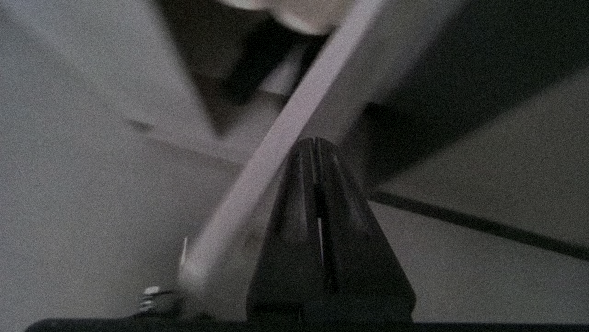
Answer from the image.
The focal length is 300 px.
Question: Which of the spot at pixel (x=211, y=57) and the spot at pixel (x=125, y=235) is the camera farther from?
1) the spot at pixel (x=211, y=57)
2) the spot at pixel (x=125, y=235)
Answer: 2

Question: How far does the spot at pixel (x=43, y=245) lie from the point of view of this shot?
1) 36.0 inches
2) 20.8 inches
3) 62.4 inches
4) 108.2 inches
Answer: 1

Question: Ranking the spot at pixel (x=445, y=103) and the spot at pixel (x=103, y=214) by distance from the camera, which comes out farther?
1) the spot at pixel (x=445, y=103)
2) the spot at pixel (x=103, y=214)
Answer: 2

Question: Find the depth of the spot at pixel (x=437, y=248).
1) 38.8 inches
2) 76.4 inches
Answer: 1

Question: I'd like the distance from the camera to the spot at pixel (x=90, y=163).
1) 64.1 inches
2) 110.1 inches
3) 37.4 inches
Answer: 3

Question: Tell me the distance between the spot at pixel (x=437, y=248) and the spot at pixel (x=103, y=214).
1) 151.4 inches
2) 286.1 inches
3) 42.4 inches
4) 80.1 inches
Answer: 3

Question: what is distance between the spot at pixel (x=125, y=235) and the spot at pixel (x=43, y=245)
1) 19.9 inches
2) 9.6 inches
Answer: 2

